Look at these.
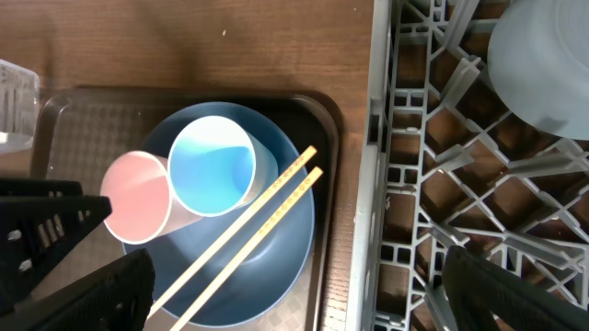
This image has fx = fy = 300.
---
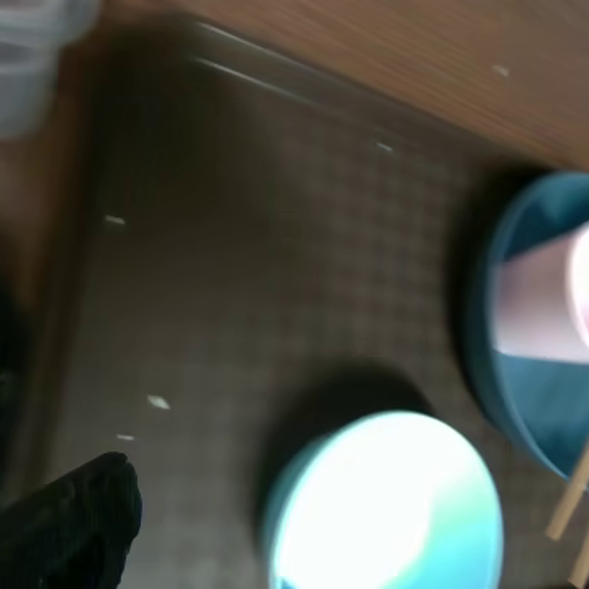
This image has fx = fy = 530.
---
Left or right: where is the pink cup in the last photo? right
